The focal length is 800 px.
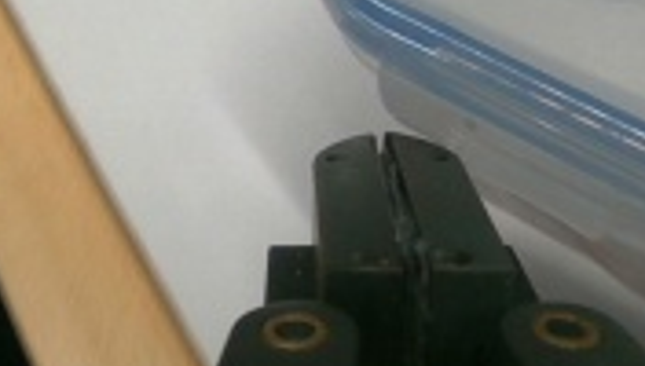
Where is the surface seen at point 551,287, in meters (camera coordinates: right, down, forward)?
(0.034, 0.015, 0.118)

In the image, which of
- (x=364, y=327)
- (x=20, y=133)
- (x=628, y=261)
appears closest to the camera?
(x=364, y=327)

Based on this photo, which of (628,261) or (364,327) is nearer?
(364,327)

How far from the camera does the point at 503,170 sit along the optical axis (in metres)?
0.12

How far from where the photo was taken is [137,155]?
158mm

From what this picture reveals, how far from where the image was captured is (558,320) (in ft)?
0.24

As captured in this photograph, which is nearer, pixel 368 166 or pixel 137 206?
pixel 368 166

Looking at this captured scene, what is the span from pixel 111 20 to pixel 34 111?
0.03 m

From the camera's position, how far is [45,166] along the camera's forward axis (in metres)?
0.16

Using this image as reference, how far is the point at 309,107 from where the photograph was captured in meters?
0.15

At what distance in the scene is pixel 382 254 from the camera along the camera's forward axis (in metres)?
0.08

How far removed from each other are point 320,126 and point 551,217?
0.05 m

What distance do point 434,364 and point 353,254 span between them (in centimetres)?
1.3

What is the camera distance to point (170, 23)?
16.9 cm

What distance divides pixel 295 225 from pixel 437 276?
0.07m

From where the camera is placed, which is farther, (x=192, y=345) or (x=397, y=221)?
(x=192, y=345)

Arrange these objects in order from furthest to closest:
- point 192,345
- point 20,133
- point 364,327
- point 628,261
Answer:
1. point 20,133
2. point 192,345
3. point 628,261
4. point 364,327

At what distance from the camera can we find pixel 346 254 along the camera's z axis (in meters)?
0.08

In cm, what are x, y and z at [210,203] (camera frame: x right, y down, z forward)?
(-2.1, 0.4, 15.0)

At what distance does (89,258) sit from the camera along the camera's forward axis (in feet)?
0.50

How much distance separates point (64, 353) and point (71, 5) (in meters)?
0.08

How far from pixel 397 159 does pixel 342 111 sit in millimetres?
53

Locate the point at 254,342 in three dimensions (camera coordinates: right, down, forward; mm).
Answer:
(-6, 14, 70)
